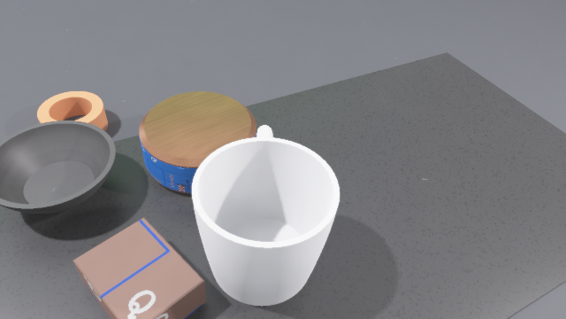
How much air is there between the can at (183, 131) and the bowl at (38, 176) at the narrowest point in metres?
0.017m
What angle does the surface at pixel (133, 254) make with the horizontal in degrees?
0 degrees
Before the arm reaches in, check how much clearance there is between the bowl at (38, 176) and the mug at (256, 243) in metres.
0.073m
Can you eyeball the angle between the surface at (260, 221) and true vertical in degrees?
87 degrees
